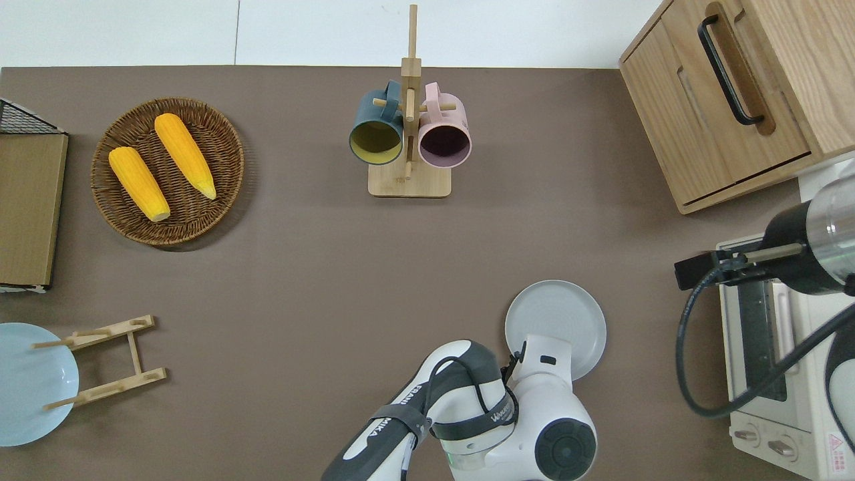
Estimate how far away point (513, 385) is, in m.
0.64
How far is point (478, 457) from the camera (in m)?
0.53
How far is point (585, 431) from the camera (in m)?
0.50
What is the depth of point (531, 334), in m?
0.65
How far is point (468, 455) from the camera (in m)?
0.53
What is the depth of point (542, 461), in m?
0.49
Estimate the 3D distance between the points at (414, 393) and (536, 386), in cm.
16.8
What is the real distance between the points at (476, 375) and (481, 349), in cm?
3.9
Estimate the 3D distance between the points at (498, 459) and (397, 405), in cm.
13.2
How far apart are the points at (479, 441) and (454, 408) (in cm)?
4.7
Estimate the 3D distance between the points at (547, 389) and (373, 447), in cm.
23.0
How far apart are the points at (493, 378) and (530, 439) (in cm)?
7.7
